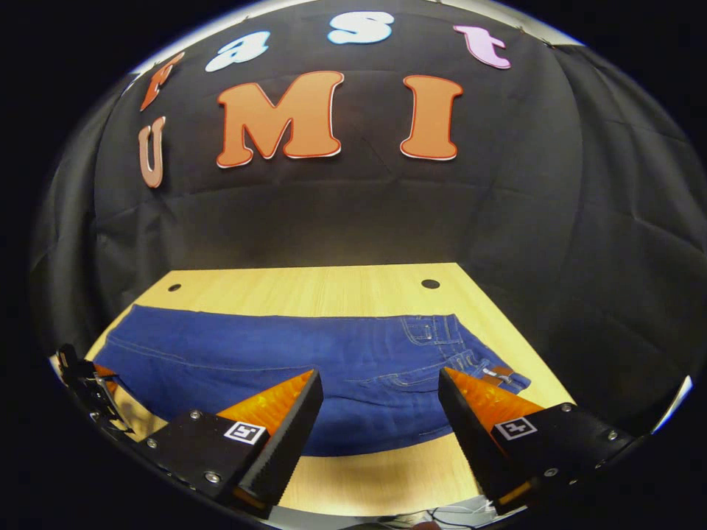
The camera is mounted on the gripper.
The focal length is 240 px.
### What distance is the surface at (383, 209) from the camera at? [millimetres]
~646 mm.

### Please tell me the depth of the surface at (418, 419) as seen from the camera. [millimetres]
~248 mm.

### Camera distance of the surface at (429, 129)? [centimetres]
~50.4 cm.

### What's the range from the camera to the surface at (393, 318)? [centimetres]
~49.0 cm.

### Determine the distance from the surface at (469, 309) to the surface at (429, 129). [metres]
~0.541 m.

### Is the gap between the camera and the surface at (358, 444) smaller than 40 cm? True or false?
True.

